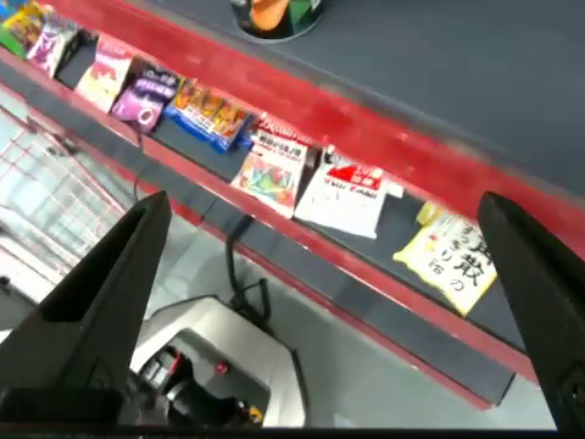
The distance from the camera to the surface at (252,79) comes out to 11.0 inches.
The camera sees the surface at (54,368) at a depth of 2.7 inches.
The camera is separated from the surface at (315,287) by 41.5 inches.
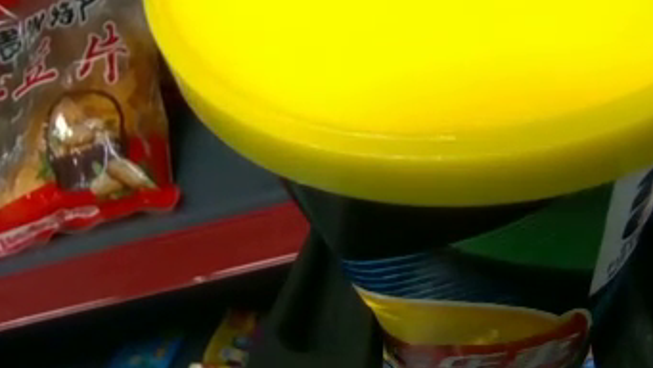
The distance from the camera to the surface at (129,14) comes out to 20.7 inches.
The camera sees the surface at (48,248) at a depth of 19.6 inches.
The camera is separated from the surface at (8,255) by 20.2 inches.
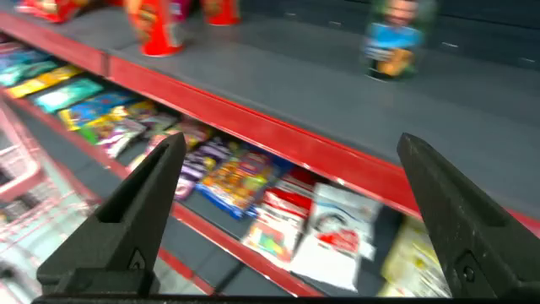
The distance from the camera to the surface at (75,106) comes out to 40.1 inches.
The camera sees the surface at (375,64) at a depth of 15.0 inches.
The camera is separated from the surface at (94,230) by 3.0 inches.
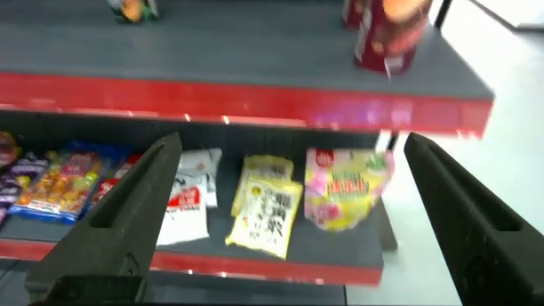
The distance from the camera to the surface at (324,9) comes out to 20.2 inches.
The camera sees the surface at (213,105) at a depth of 12.5 inches.
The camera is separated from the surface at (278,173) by 29.9 inches.
